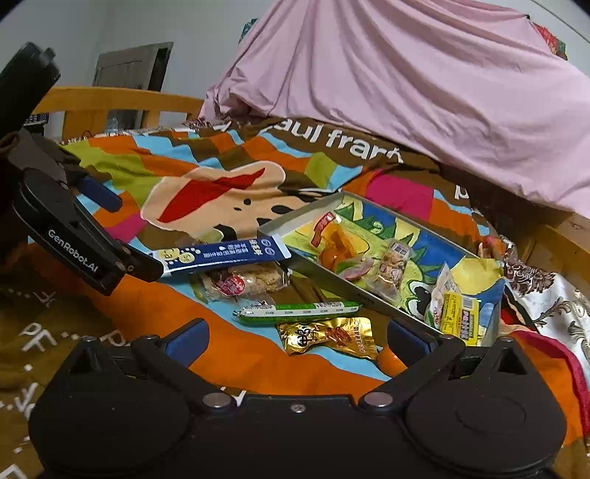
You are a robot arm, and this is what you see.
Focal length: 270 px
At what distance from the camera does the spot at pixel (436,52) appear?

22.3 in

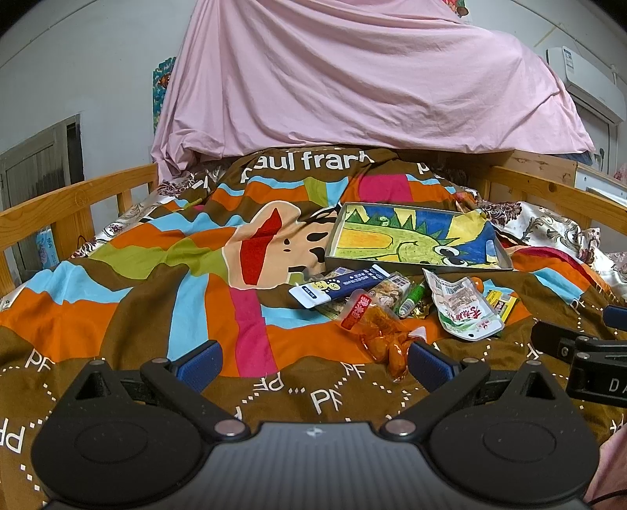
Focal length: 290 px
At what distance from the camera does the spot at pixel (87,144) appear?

39.4 in

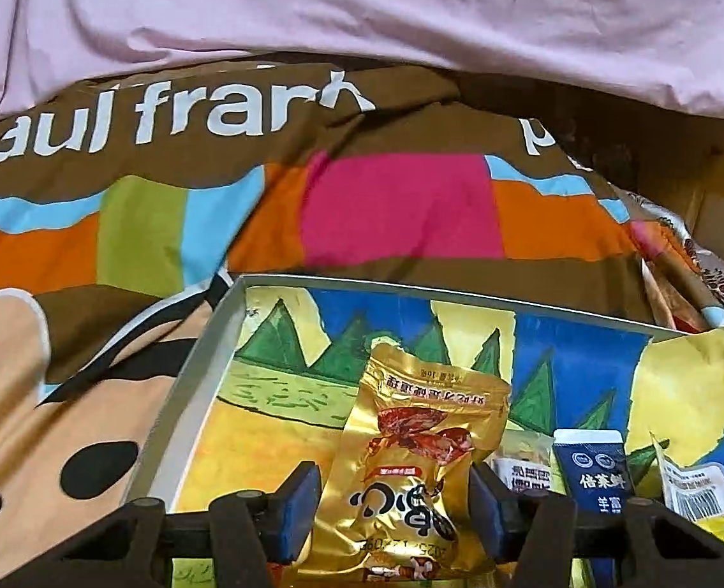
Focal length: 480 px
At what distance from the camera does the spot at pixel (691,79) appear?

14.9 in

